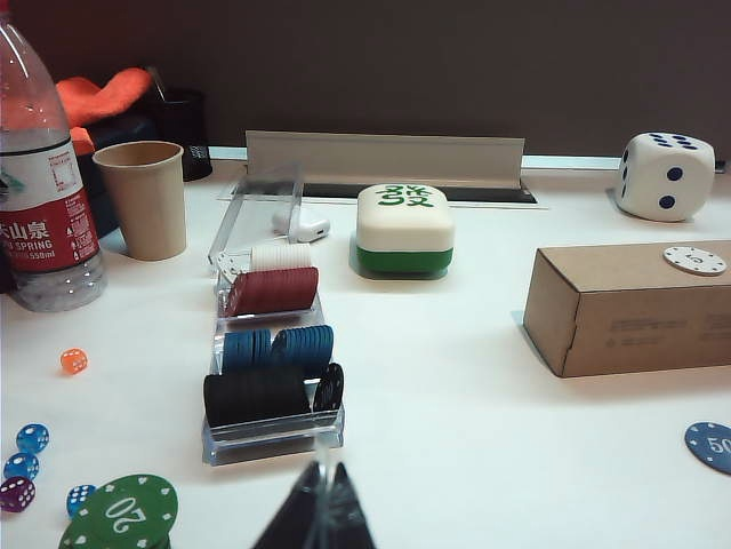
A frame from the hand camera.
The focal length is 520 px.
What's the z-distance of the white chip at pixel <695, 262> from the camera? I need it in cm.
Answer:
35 centimeters.
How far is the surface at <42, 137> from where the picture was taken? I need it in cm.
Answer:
35 centimeters.
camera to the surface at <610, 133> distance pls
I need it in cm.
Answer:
72 centimeters.
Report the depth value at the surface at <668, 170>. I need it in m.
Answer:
0.57 meters.
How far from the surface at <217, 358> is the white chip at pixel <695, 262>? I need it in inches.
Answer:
13 inches.
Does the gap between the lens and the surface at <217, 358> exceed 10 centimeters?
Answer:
Yes.
